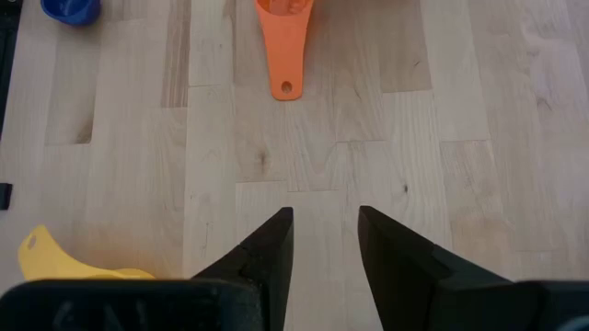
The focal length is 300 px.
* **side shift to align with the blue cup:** Left 22 cm
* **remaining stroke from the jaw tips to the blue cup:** 22 cm
